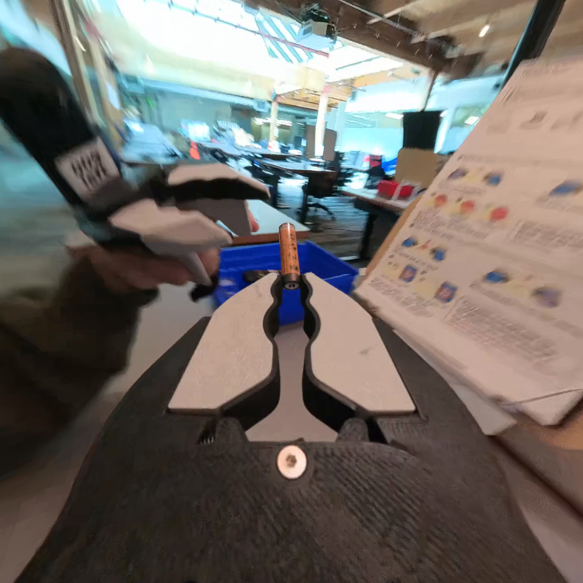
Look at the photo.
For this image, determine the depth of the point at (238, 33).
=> 460 cm
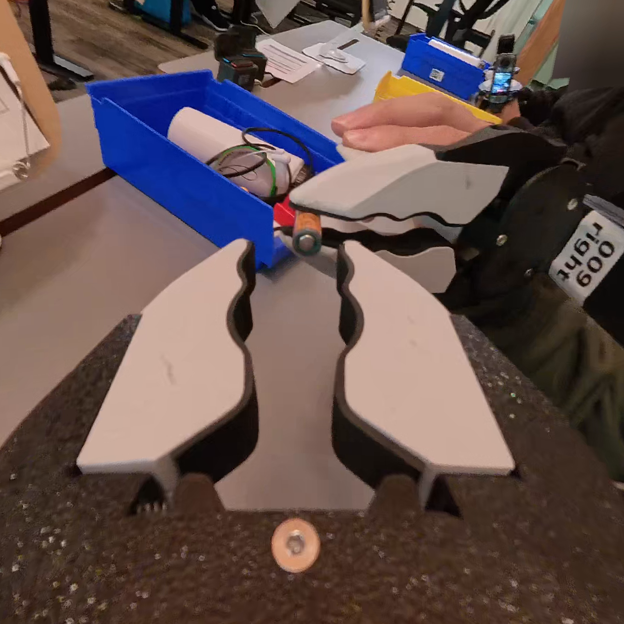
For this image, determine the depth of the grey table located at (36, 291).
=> 35 cm
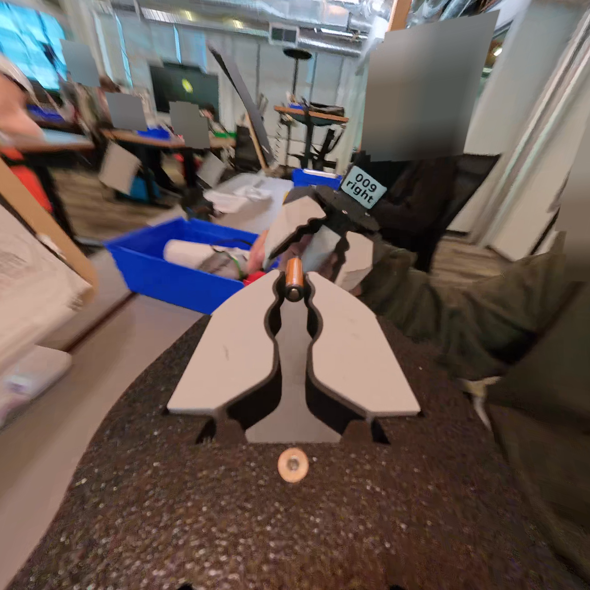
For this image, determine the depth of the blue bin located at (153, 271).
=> 45 cm
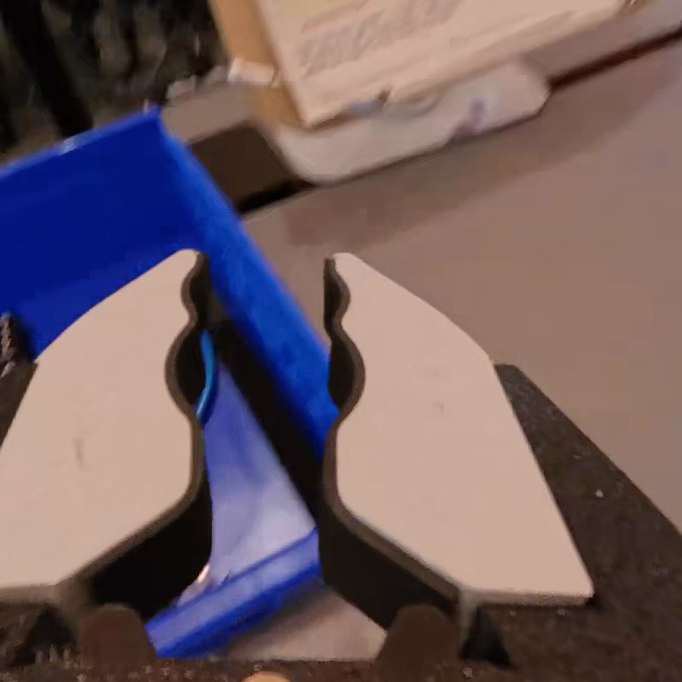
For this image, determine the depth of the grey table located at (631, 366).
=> 38 cm
